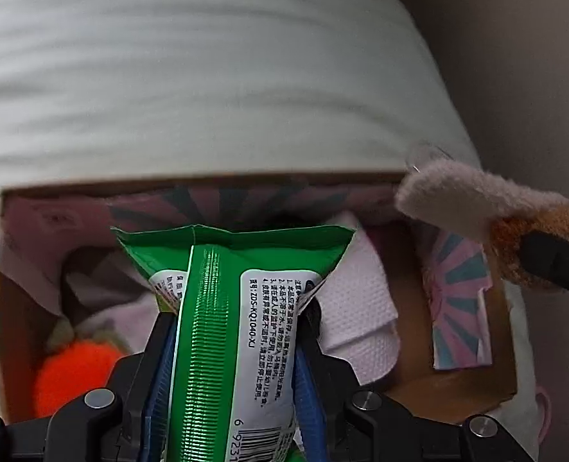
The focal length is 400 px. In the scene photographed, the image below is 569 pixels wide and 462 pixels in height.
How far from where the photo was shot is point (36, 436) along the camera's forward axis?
2.41 inches

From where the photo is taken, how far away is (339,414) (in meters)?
0.076

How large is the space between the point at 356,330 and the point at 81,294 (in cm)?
18.3

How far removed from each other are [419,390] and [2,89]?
0.446 m

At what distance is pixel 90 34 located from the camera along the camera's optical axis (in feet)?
1.070

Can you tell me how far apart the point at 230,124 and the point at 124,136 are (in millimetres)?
90

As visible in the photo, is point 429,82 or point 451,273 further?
point 429,82

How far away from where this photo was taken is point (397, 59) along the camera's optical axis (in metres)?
0.408

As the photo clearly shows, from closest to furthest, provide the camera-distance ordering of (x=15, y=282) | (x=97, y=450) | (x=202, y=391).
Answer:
(x=97, y=450), (x=202, y=391), (x=15, y=282)

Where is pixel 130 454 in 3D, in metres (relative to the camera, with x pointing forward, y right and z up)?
(0.061, -0.027, -0.042)

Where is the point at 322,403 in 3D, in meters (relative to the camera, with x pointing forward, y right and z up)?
(0.078, 0.009, -0.037)

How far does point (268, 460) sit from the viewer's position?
9.3 cm

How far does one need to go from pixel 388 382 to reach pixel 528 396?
0.591 ft

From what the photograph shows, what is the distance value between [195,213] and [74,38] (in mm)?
252

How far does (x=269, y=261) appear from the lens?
4.62 inches

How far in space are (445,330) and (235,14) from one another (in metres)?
0.360

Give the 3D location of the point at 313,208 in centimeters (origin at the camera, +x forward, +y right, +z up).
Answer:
(25.7, 1.9, 1.4)

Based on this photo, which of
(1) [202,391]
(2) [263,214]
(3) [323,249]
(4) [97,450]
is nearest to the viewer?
(4) [97,450]

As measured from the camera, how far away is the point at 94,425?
0.063 meters

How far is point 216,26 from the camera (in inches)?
14.23

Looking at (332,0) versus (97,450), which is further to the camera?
(332,0)

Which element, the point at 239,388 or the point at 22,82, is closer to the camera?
the point at 239,388

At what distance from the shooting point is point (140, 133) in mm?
307
